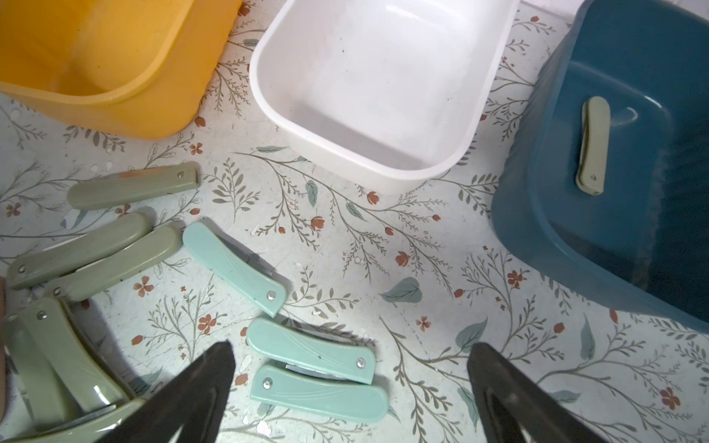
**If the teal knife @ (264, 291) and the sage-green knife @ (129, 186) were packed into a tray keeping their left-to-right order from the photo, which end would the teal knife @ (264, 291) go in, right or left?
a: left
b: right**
b: right

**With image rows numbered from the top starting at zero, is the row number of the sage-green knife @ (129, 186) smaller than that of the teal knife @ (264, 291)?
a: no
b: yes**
b: yes

